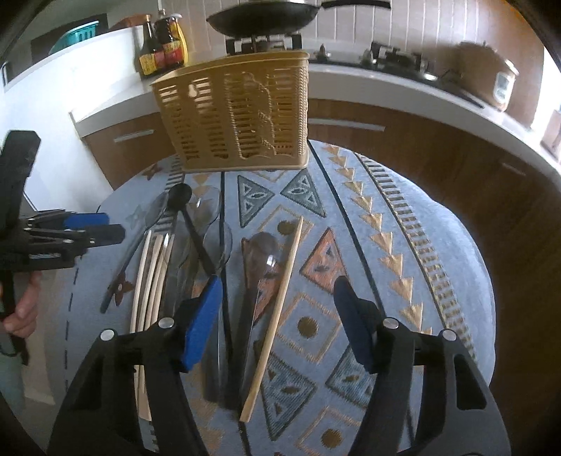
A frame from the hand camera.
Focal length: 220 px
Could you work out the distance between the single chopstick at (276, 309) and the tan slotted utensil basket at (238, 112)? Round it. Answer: 20 cm
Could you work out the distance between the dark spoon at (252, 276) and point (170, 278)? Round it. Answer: 8 cm
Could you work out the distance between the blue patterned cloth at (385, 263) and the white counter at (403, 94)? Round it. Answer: 29 cm
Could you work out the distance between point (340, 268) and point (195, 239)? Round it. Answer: 15 cm
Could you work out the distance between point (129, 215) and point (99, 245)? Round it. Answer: 12 cm
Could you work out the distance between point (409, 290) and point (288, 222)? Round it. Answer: 14 cm
